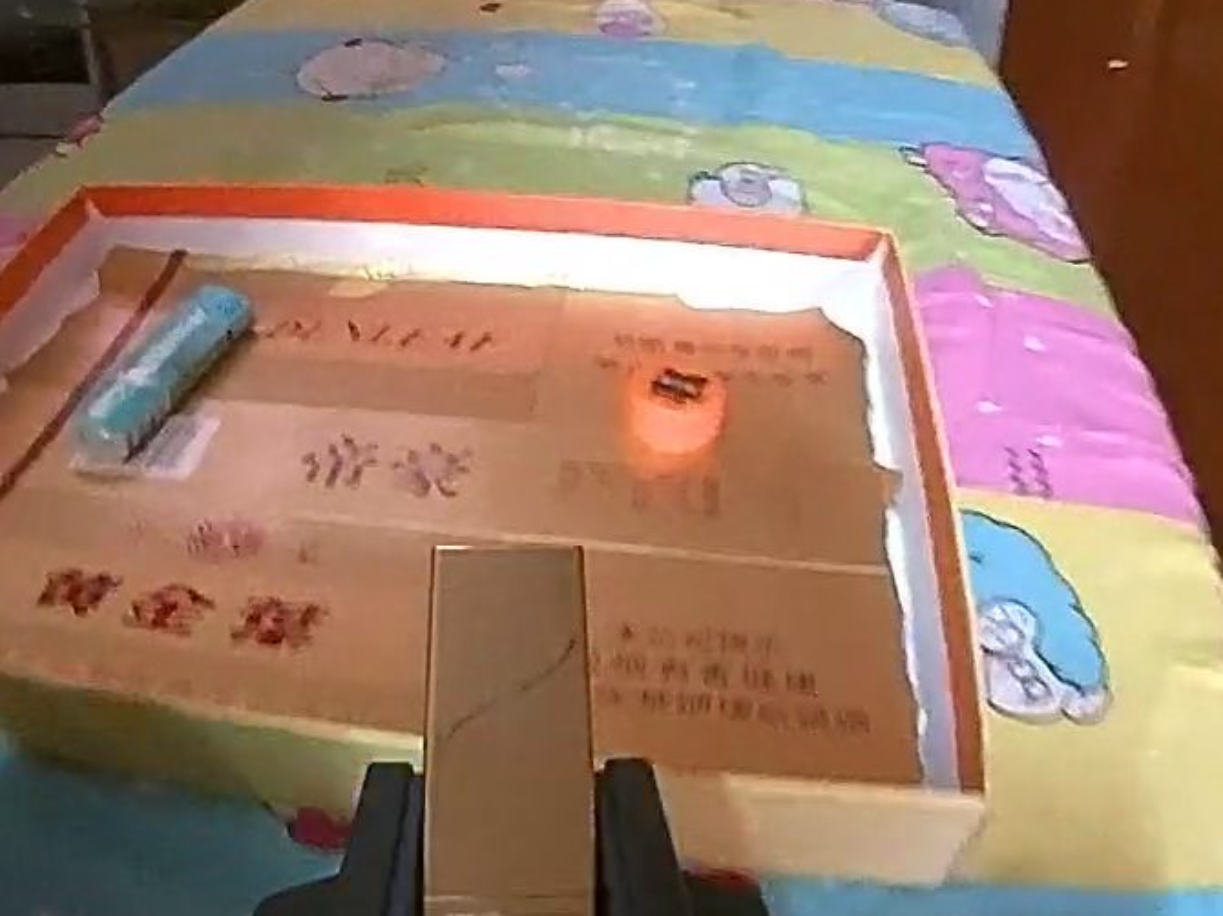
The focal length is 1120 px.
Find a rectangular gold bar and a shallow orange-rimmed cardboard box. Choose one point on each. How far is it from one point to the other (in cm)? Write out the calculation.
Rectangular gold bar: pixel (510, 785), depth: about 11.3 cm
Shallow orange-rimmed cardboard box: pixel (930, 513), depth: about 26.9 cm
Difference in the image plane: about 10.8 cm
Depth difference = 26.9 - 11.3 = 15.6 cm
Straight-line distance = sqrt(difference in the image plane^2 + depth difference^2) = sqrt(10.8^2 + 15.6^2) = 19.0 cm
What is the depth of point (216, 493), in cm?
30.5
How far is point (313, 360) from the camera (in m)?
0.355
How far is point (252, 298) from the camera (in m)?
0.386
